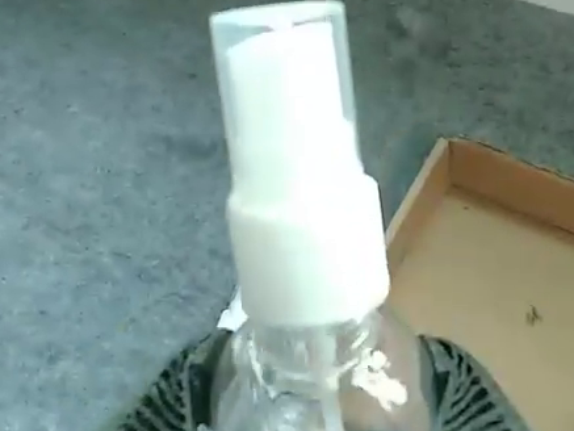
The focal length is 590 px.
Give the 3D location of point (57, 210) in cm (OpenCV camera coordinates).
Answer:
(-14.1, -0.2, 38.3)

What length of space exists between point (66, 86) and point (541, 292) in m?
0.339

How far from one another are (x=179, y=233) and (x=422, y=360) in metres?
0.269

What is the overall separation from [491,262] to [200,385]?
246mm

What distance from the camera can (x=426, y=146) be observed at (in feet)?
1.185

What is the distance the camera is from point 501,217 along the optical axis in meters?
0.330

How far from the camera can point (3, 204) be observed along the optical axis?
39.2cm

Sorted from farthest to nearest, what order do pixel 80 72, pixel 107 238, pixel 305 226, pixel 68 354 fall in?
1. pixel 80 72
2. pixel 107 238
3. pixel 68 354
4. pixel 305 226

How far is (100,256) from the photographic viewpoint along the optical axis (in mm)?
362

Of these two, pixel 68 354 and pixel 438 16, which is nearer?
pixel 68 354

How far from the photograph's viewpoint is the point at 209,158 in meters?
0.383

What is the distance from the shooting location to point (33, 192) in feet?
1.285

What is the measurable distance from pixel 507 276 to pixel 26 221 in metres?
0.289

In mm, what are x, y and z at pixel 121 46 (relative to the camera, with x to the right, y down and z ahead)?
(-116, -119, 439)

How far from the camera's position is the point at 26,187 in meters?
0.395

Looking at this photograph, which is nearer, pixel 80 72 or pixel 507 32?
pixel 507 32

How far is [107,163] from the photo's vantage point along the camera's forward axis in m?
0.394

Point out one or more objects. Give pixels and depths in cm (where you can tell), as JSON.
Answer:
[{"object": "open box", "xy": [536, 270], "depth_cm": 31.3}, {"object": "clear bottle", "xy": [301, 415]}]
